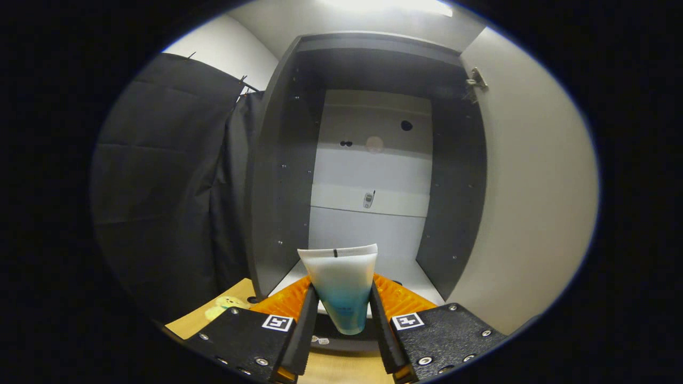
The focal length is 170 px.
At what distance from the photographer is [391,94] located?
0.460 meters

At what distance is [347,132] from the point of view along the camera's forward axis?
0.482 metres

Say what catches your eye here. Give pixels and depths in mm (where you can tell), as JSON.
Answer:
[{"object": "small yellow plush toy", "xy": [227, 305]}, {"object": "cabinet door", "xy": [533, 202]}, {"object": "tube", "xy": [341, 285], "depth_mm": 106}, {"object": "pale cabinet floor", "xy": [411, 271], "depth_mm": 400}]

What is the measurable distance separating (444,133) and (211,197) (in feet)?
3.567

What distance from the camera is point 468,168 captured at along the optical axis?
25.7 cm

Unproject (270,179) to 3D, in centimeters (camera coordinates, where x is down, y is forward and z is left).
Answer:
(-3.6, 26.2, 12.2)

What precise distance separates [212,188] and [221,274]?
0.587m

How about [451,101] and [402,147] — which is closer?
[451,101]

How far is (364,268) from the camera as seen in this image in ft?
0.340

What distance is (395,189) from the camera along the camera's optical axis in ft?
1.550

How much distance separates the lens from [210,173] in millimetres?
755

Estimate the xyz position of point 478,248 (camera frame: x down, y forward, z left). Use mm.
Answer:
(85, 195, -197)

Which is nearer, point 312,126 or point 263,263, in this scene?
point 263,263

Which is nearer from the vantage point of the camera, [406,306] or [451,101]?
[406,306]

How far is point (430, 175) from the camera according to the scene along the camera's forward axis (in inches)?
18.15

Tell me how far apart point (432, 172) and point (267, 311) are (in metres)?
0.506

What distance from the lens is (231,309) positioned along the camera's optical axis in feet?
0.201

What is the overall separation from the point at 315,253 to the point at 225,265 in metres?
1.012
